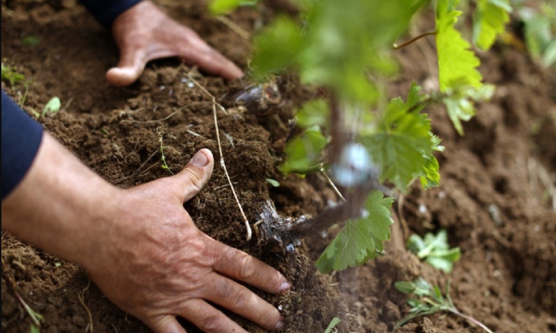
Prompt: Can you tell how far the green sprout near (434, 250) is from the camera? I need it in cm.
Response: 93.1 cm

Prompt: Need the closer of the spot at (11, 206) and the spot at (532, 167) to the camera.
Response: the spot at (11, 206)

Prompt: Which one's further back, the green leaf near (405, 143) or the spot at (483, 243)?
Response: the spot at (483, 243)

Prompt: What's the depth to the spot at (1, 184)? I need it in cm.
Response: 65.4 cm

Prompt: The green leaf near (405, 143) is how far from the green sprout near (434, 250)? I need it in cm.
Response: 30.0 cm

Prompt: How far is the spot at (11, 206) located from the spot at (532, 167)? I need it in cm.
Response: 74.7 cm

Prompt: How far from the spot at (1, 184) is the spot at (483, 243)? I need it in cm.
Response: 58.3 cm

